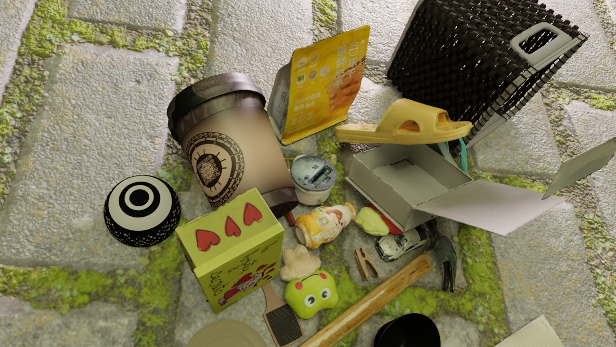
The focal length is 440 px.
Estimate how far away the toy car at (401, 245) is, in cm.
80.5
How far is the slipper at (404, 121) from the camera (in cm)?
80.7
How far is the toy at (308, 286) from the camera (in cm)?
72.3
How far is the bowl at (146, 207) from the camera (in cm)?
71.2
